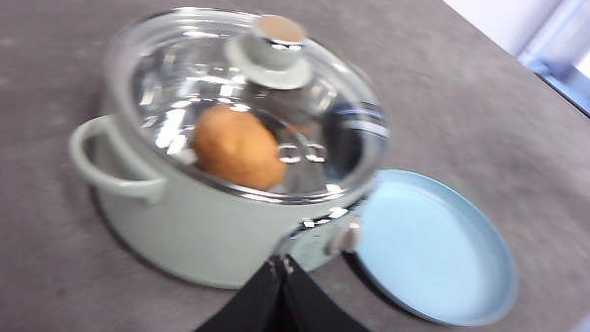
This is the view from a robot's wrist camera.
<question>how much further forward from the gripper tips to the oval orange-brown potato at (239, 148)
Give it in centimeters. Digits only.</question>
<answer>24.9</answer>
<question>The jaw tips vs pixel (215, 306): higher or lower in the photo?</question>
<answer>Higher</answer>
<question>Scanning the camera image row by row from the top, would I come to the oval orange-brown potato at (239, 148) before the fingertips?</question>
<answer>Yes</answer>
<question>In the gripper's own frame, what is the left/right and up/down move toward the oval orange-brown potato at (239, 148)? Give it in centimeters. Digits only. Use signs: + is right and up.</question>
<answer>(-3.5, -3.7)</answer>
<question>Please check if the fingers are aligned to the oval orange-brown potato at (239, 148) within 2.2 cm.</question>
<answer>No</answer>
